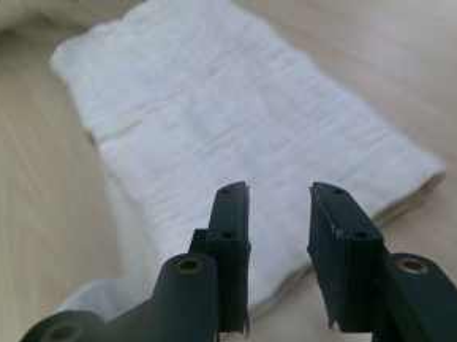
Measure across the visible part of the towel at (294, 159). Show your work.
Real size ≈ 18.4 cm
Opposite edges: (101, 159), (438, 159)
Size in pixels = 438 − 101 = 337 px
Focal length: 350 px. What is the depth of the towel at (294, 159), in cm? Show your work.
Depth = focal length × real size ÷ size in pixels = 350 × 18.4 ÷ 337 = 19.1 cm
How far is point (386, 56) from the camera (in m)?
0.216
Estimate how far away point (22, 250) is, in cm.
17.8
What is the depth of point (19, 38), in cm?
34.3
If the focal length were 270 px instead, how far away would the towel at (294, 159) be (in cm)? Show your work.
Depth = focal length × real size ÷ size in pixels = 270 × 18.4 ÷ 337 = 14.7 cm
